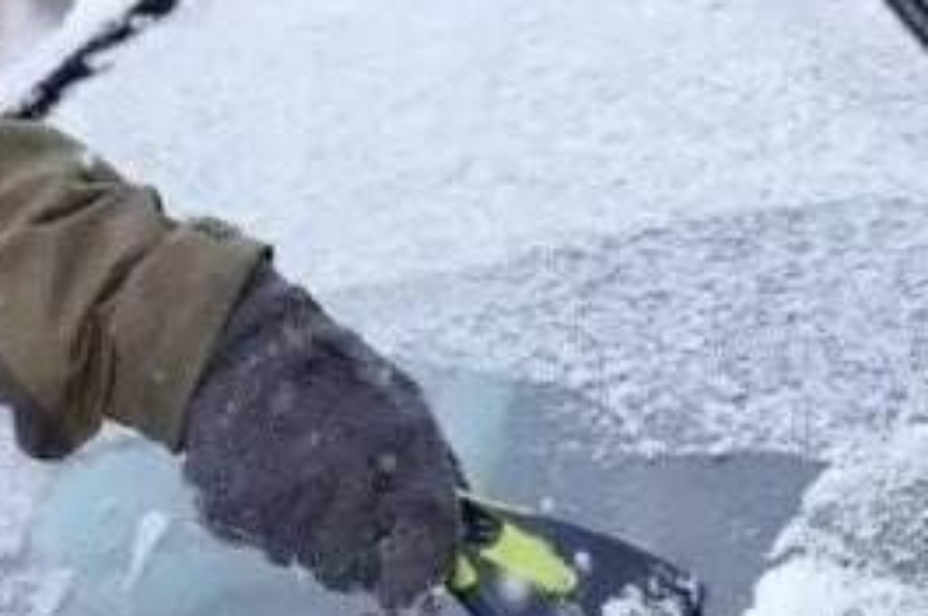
Q: Find the true width of the gray glove. Tell me briefly.
A: Roughly 0.3 ft.
Q: How far apart are the gray glove at pixel <320, 453> and the jacket cuff at pixel <176, 323> in real space, point to point? Tell me briefly.
A: ~0.3 ft
